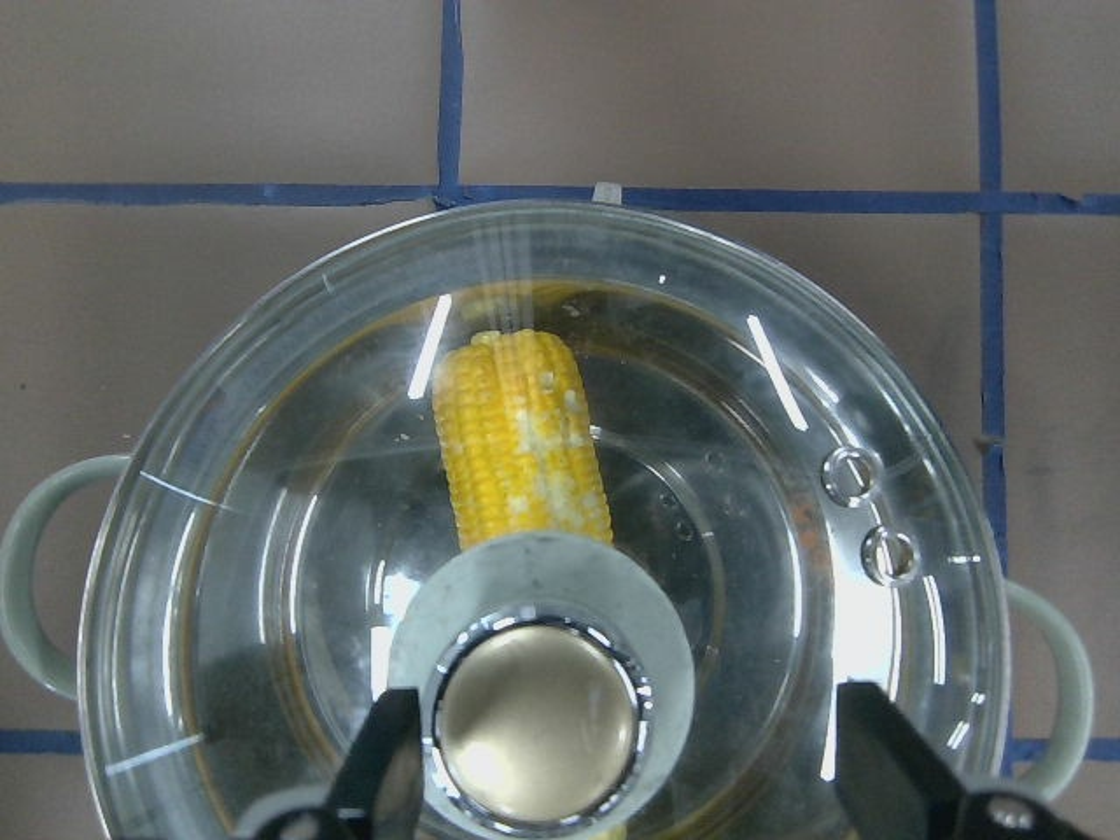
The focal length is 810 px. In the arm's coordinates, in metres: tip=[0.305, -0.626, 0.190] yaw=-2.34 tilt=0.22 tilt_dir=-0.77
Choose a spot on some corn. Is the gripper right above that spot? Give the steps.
Corn: pixel (520, 440)
Spot straight below the gripper: (625, 718)
Gap right in the picture ≈ -0.025 m
Gap up in the picture ≈ 0.065 m
Picture right, in the arm's axes = (cos(yaw), sin(yaw)) = (cos(-2.34), sin(-2.34)) = (-0.696, -0.718)
Picture up, in the arm's axes = (-sin(yaw), cos(yaw)) = (0.718, -0.696)
Move = gap right * picture right + gap up * picture up = -0.025 * (-0.696, -0.718) + 0.065 * (0.718, -0.696) = (0.064, -0.027) m
Goal = tip + move = (0.305, -0.626) + (0.064, -0.027) = (0.369, -0.653) m
Distance to move = sqrt(0.064^2 + (-0.027)^2) = 0.069 m
Lined up (within 0.02 m)? 0.069 >= 0.02, so no
